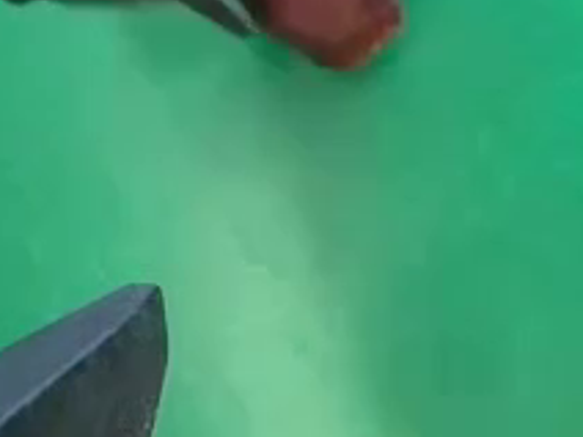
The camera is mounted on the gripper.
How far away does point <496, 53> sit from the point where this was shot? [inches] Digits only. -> 16.0
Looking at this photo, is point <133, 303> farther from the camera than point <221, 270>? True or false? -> false
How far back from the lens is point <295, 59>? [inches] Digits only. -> 16.4
